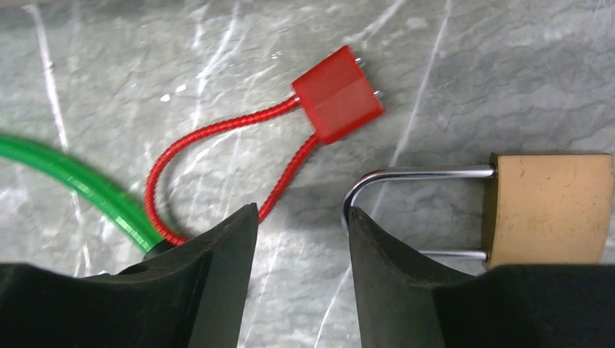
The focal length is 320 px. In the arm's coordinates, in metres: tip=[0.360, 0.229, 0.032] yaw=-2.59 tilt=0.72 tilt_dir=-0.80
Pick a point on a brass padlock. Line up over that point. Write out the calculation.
Brass padlock: at (548, 209)
Spot straight below the gripper: (309, 202)
Error right in the image ≈ 0.109 m
Error up in the image ≈ 0.006 m (as if seen from straight overhead; perspective puts the point's pixel below the landing spot)
Image right, in the arm's axes = (cos(yaw), sin(yaw)) = (cos(-2.59), sin(-2.59)) = (-0.852, -0.524)
Image up, in the arm's axes = (-sin(yaw), cos(yaw)) = (0.524, -0.852)
Move = error right × image right + error up × image up = 0.109 × (-0.852, -0.524) + 0.006 × (0.524, -0.852) = (-0.090, -0.062) m
Target = tip + move = (0.360, 0.229) + (-0.090, -0.062) = (0.270, 0.167) m
Distance to move = √((-0.090)² + (-0.062)²) = 0.109 m
Lined up to begin with (within 0.02 m)? 0.109 ≥ 0.02, so no
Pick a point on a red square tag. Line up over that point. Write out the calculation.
Red square tag: at (338, 93)
Spot straight below the gripper: (309, 202)
Error right in the image ≈ 0.017 m
Error up in the image ≈ 0.054 m
Image right, in the arm's axes = (cos(yaw), sin(yaw)) = (cos(-2.59), sin(-2.59)) = (-0.852, -0.524)
Image up, in the arm's axes = (-sin(yaw), cos(yaw)) = (0.524, -0.852)
Move = error right × image right + error up × image up = 0.017 × (-0.852, -0.524) + 0.054 × (0.524, -0.852) = (0.014, -0.055) m
Target = tip + move = (0.360, 0.229) + (0.014, -0.055) = (0.374, 0.174) m
Distance to move = √(0.014² + (-0.055)²) = 0.057 m
Lined up to begin with (within 0.02 m)? 0.057 ≥ 0.02, so no
